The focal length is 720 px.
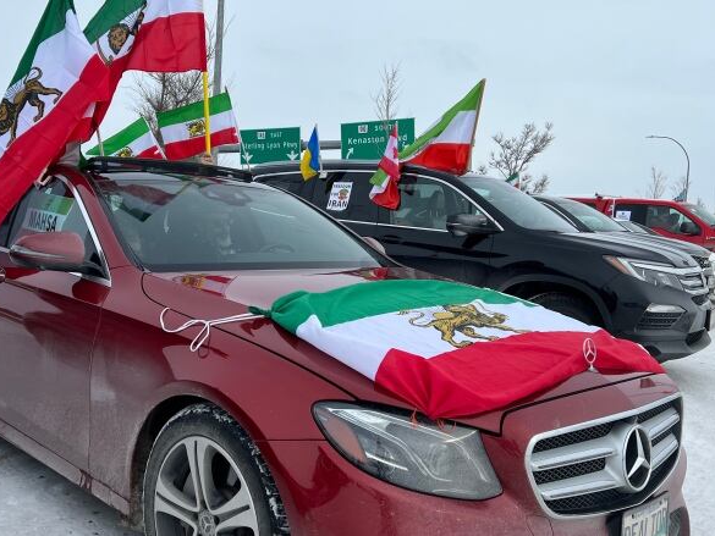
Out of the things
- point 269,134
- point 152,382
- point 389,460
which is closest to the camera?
point 389,460

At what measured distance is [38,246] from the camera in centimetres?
275

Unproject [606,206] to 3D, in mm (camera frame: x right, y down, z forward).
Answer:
(5285, -1297, 15549)

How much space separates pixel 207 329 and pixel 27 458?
6.52 feet

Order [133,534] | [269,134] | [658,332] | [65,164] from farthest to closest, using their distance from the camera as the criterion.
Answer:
1. [269,134]
2. [658,332]
3. [65,164]
4. [133,534]

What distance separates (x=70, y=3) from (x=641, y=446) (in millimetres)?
3236

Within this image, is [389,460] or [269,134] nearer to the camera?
[389,460]

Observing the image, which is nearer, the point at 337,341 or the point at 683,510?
the point at 337,341

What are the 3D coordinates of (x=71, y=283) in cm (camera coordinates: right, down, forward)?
(-118, 7, 293)

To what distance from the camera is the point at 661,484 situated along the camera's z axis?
7.72 ft

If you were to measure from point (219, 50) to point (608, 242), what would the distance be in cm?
1044

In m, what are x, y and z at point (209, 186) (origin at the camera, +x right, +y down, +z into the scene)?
(-0.75, -0.42, 3.63)

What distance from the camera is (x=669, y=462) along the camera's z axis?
247 centimetres

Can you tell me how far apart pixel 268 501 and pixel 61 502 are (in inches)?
62.8

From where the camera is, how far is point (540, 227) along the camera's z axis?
6368mm

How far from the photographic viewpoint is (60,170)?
3446 millimetres

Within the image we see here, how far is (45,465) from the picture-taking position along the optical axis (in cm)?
331

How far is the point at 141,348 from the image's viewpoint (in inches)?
99.4

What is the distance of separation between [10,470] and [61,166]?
1533 millimetres

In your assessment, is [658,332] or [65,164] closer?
[65,164]

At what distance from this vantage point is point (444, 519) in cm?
185

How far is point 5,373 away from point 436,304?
201 centimetres

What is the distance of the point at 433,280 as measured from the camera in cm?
324
